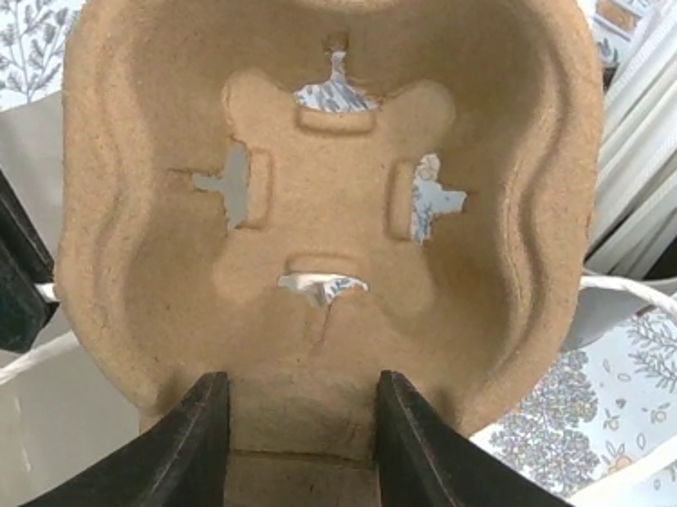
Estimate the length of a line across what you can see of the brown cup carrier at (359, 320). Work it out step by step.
Real span ~ 10.1 cm
Edges: (62, 299), (564, 335)
Apparent span = sqrt((564 - 62)**2 + (335 - 299)**2) = 503 px
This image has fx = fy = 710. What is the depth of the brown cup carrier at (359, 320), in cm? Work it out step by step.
Distance = focal length * real span / apparent span = 710 * 10.1 / 503 = 14.3 cm
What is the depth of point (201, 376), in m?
0.153
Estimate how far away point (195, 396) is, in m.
0.128
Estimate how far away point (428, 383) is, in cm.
15.4
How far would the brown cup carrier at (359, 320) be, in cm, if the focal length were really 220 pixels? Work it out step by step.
Distance = focal length * real span / apparent span = 220 * 10.1 / 503 = 4.4 cm
